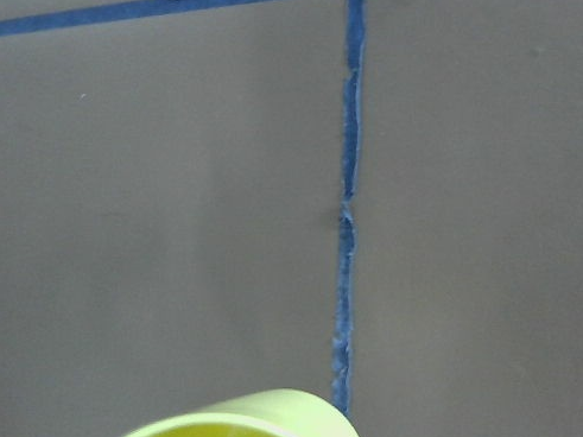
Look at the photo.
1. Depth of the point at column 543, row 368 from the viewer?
22.6 cm
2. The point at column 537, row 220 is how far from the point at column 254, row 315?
14.3 cm
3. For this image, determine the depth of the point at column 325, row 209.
26.6 cm
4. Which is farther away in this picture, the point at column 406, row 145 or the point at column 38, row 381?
the point at column 38, row 381
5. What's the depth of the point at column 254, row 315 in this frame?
28.2 cm
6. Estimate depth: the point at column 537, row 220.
22.7 cm
